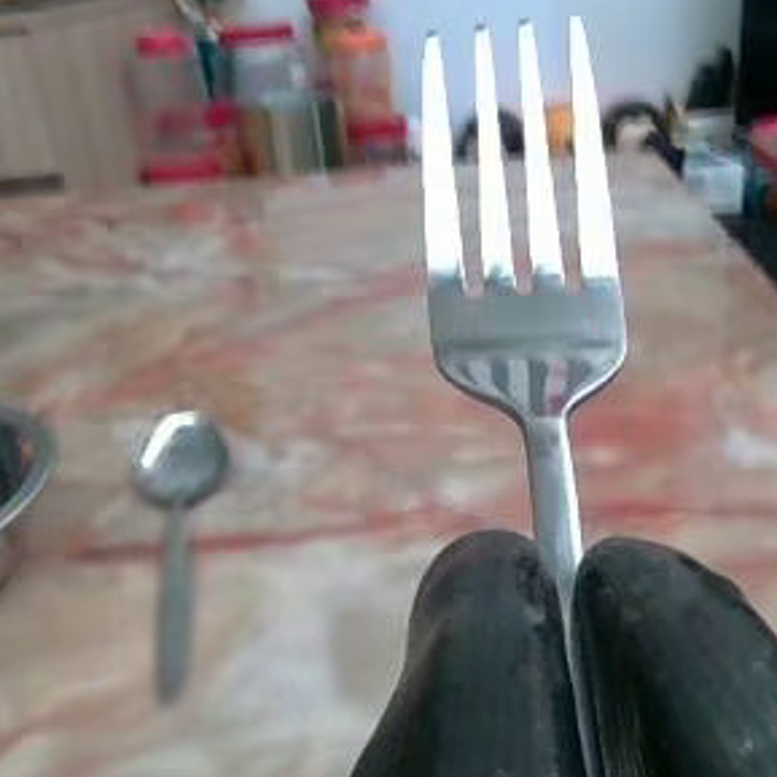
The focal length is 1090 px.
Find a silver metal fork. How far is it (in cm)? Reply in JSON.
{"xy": [533, 350], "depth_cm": 12.5}
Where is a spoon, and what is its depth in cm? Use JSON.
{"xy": [178, 458], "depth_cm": 44.6}
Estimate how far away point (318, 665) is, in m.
0.33
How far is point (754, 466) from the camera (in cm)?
40.6
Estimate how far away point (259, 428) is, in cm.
49.0
